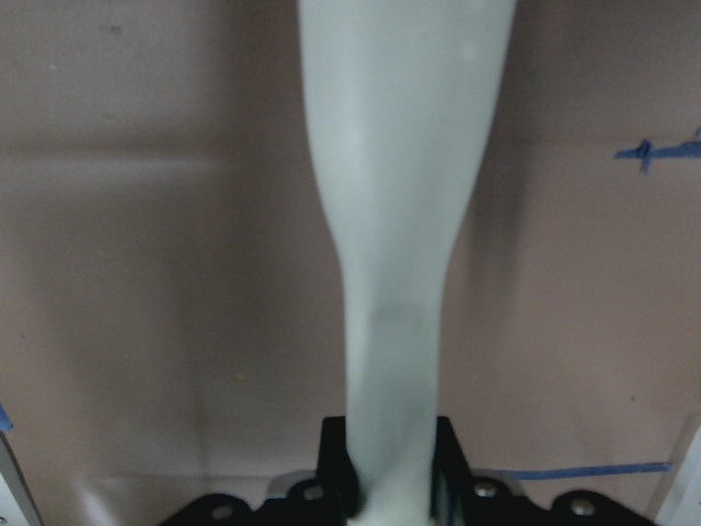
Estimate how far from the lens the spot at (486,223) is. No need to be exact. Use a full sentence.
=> Looking through the camera, the spot at (486,223) is about 11 in away.
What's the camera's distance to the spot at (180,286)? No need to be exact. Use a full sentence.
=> In camera coordinates, the spot at (180,286) has a depth of 11 in.
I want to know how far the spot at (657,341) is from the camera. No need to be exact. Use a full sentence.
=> The z-distance from the camera to the spot at (657,341) is 13 in.
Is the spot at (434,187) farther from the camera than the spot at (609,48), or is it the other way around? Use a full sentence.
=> Between the spot at (434,187) and the spot at (609,48), the object deeper in the scene is the spot at (609,48).
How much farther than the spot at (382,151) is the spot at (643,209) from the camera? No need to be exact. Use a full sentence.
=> The distance from the camera to the spot at (643,209) exceeds that to the spot at (382,151) by 6 in.
